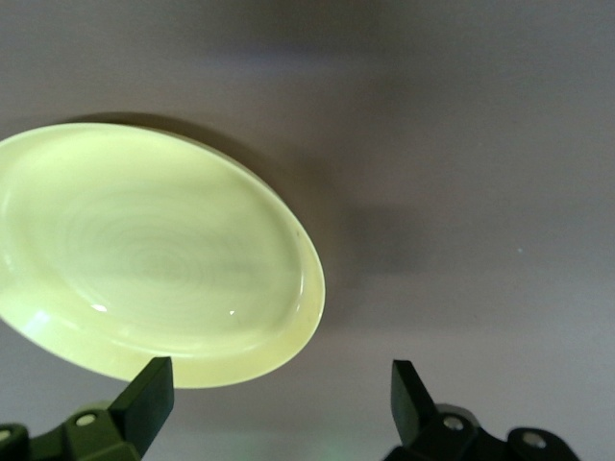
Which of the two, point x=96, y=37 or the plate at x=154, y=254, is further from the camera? The plate at x=154, y=254.
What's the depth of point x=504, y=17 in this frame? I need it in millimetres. Approximately 134 millimetres.
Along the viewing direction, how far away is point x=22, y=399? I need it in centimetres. Approximately 30.4 centimetres.
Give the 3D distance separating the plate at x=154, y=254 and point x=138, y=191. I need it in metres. Approximately 0.040 metres.
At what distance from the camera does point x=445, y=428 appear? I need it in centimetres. Approximately 10.1 centimetres.
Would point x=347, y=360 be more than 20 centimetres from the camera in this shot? Yes.
